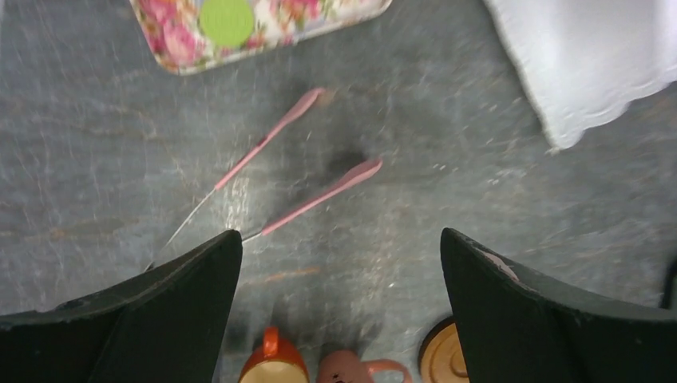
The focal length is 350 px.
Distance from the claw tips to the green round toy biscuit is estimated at 9in.
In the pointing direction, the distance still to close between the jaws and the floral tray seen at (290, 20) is 9in.
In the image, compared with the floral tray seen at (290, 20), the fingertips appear lower.
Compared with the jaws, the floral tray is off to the left.
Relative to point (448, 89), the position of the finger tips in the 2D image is lower.
